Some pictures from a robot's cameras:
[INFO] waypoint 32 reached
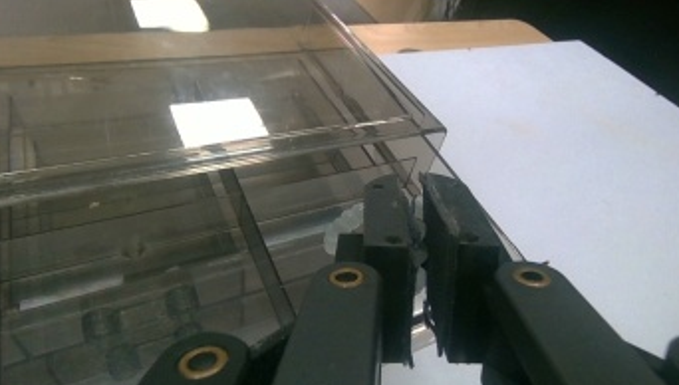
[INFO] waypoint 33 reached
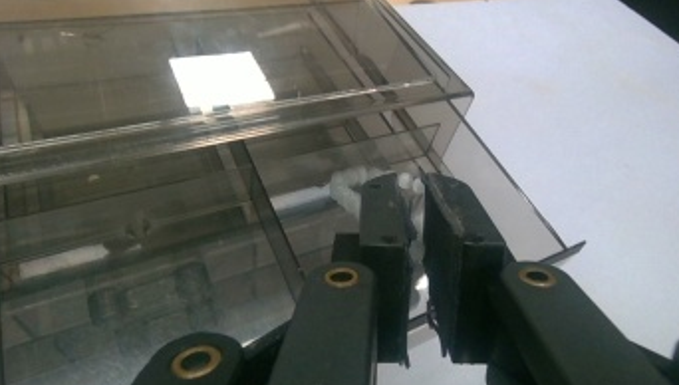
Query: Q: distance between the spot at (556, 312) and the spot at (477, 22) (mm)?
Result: 409 millimeters.
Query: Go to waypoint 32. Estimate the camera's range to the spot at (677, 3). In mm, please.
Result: 870 millimeters.
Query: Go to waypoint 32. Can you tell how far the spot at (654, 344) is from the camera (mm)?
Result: 240 millimeters.
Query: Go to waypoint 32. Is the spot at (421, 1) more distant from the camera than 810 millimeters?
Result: Yes.
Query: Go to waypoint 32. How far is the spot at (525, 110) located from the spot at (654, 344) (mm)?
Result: 234 millimeters.
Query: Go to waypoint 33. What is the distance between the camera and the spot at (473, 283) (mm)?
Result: 77 millimeters.
